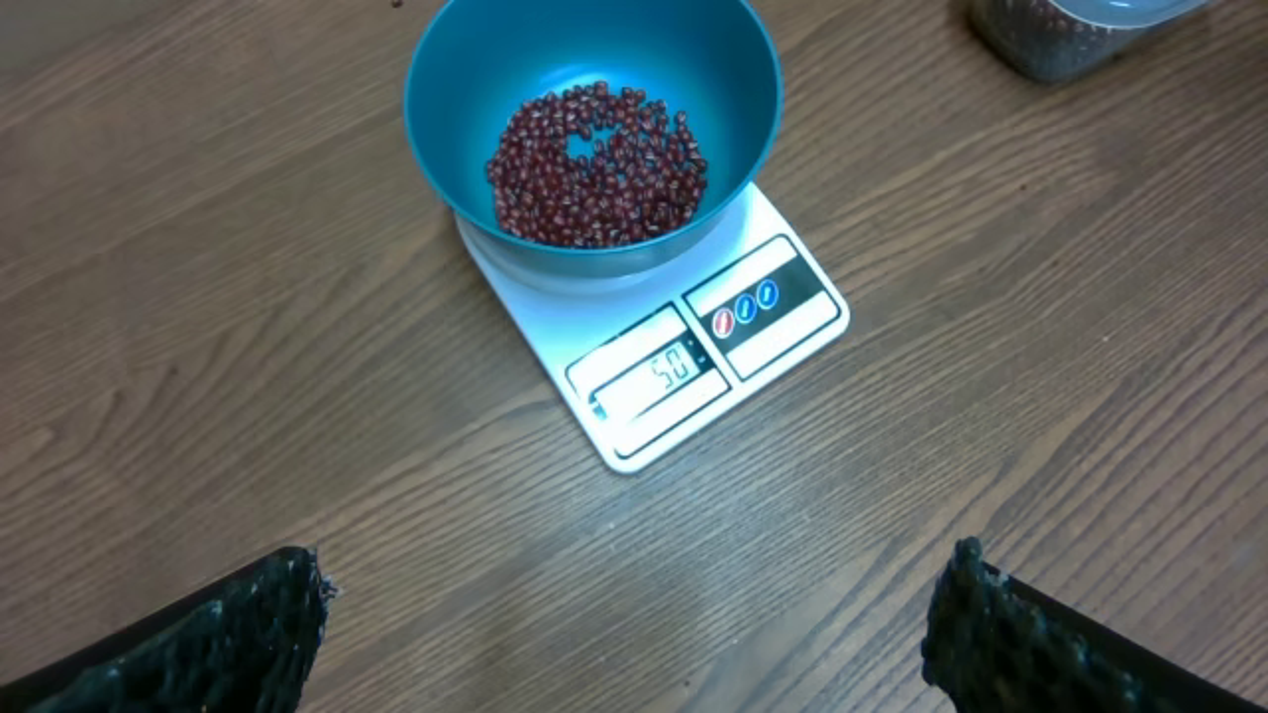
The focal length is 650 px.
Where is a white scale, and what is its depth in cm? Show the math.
Location: (662, 343)
Edges: (537, 352), (766, 199)
Span in pixels = √((766 - 537)² + (352 - 199)²) = 275 px
Real span ≈ 14.9 cm
Depth = focal length · real span / span in pixels = 650 · 14.9 / 275 = 35.2 cm
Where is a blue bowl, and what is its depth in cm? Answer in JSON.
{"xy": [508, 50], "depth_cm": 32.7}
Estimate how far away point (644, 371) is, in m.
0.327
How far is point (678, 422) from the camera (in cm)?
32.3
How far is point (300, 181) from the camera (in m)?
0.389
